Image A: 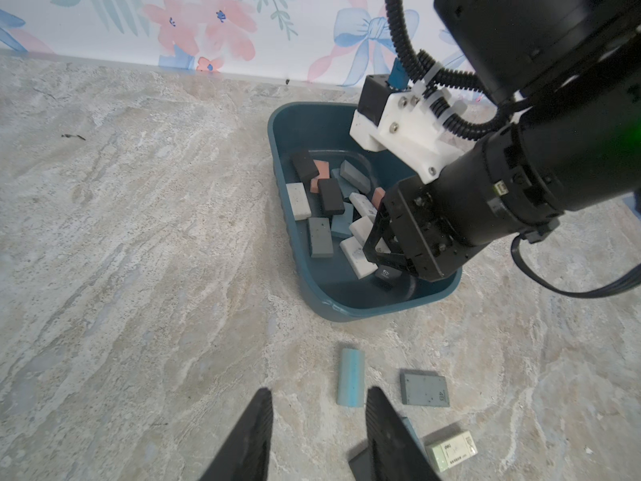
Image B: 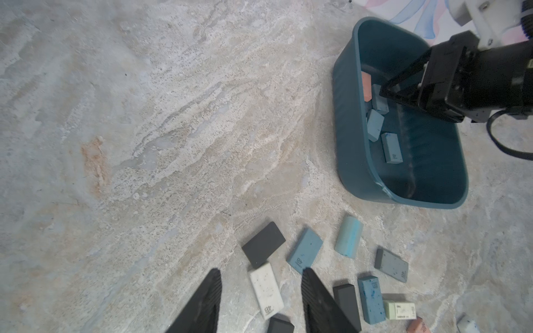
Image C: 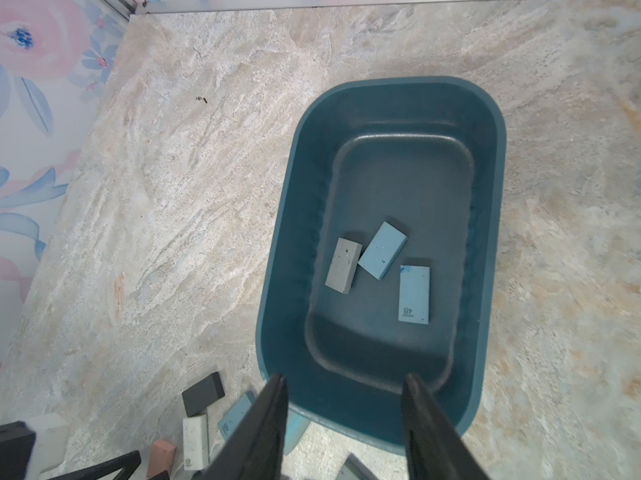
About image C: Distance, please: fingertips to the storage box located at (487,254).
That's about 13.1 centimeters.

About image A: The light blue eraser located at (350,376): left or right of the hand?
Hmm, right.

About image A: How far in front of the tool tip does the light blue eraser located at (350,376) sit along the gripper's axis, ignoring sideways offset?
Roughly 10.3 centimeters ahead of the tips.

